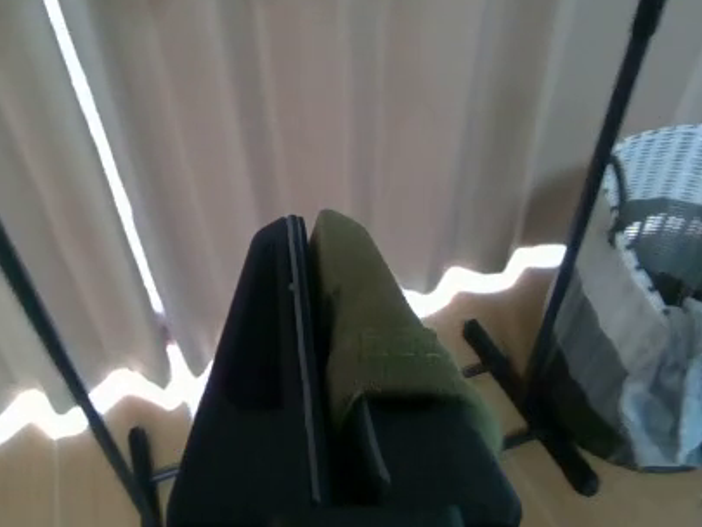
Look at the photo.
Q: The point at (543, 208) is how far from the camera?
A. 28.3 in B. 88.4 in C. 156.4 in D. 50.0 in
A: D. 50.0 in
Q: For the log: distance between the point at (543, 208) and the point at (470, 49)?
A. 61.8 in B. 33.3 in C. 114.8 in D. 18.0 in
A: D. 18.0 in
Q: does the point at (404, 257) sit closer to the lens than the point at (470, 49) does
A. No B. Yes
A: A. No
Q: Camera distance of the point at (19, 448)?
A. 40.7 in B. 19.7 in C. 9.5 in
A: A. 40.7 in
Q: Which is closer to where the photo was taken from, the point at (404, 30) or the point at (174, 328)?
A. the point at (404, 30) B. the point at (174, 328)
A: A. the point at (404, 30)
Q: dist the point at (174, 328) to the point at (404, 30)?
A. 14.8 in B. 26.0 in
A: B. 26.0 in
